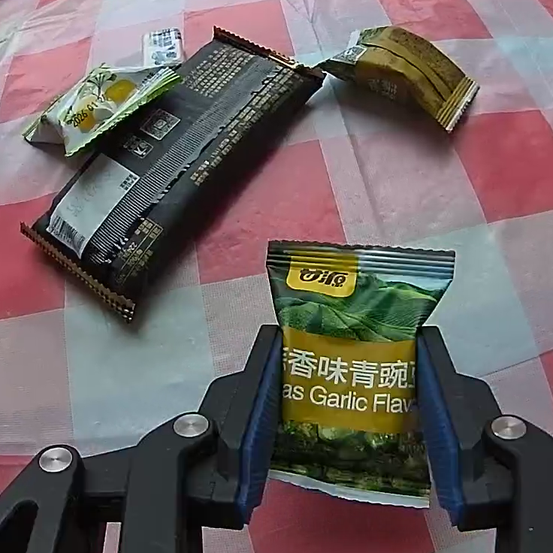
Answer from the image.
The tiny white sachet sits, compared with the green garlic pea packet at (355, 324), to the left in the photo.
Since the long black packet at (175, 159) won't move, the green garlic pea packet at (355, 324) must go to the left in the image to meet it.
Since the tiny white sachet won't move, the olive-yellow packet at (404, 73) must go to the left in the image to meet it.
